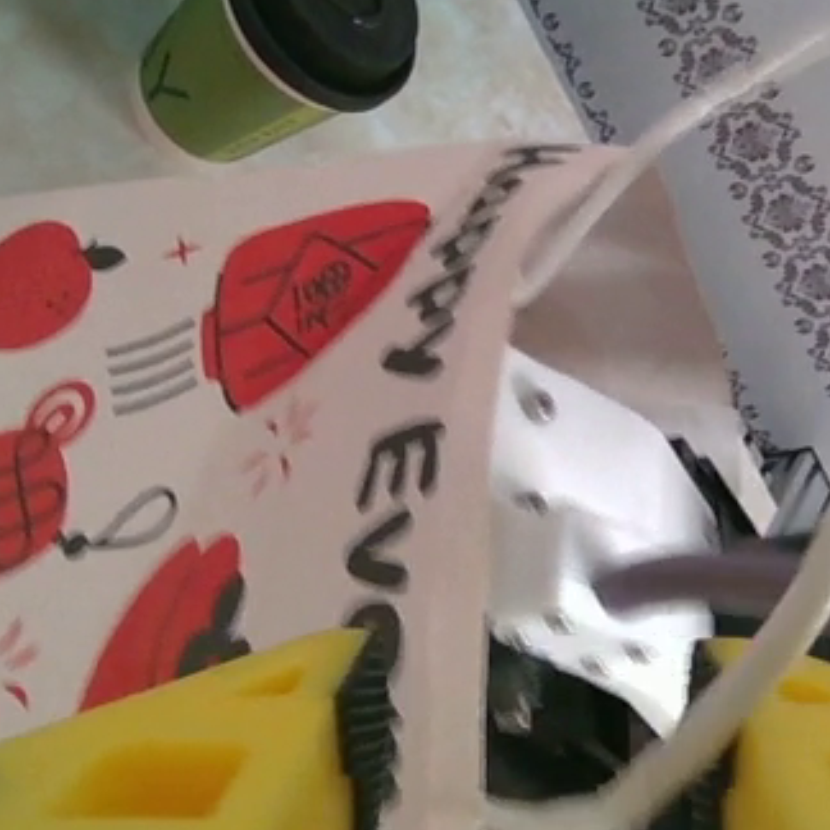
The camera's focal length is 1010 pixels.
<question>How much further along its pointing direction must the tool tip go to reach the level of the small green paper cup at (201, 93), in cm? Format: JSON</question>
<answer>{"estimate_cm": 33.9}</answer>
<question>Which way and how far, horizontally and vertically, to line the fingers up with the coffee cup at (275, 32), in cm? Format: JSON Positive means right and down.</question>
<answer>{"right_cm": -9.8, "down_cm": -0.3}</answer>
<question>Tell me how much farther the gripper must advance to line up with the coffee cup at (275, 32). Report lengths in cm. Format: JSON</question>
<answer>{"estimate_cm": 31.1}</answer>
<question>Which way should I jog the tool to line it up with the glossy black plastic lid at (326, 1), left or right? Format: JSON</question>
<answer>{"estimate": "left"}</answer>
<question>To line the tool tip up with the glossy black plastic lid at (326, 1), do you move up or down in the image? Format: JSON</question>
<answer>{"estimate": "up"}</answer>
